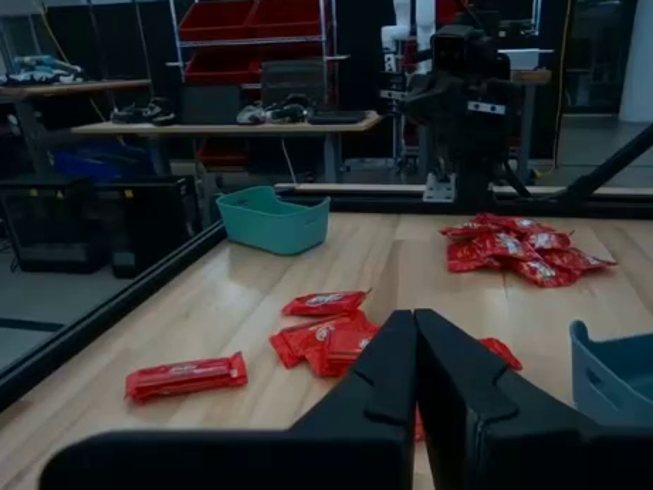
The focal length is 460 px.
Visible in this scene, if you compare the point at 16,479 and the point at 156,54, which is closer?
the point at 16,479

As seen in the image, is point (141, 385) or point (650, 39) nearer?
point (141, 385)

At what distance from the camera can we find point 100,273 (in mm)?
2661

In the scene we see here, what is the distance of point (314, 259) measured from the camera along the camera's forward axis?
0.60 m

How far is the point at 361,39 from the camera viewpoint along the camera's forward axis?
10.631 feet

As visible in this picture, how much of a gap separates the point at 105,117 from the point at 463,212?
3.56 meters

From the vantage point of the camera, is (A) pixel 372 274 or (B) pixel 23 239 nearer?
(A) pixel 372 274

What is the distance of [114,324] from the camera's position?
1.563 feet

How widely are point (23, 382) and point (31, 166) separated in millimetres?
3499

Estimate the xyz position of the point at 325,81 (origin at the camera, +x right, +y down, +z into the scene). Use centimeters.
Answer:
(0.2, -104.6, 297.0)

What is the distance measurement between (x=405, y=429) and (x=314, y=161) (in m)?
2.97

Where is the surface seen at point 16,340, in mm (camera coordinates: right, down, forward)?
(-1311, 405, 2048)

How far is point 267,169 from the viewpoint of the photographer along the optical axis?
3120 millimetres

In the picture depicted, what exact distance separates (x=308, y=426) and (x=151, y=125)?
293.8 cm

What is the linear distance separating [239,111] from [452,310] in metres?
2.45

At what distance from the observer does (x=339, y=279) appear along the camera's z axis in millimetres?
538

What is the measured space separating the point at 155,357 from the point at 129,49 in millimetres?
4024

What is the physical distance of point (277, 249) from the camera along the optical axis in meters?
0.62

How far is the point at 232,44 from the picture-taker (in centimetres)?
323.8

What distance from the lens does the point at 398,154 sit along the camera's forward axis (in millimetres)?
3751

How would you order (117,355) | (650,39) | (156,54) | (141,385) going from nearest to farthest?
(141,385) → (117,355) → (156,54) → (650,39)

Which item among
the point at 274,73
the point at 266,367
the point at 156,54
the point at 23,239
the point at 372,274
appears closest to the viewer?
the point at 266,367

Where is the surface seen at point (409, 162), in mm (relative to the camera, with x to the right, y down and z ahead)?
(697, -684, 3797)
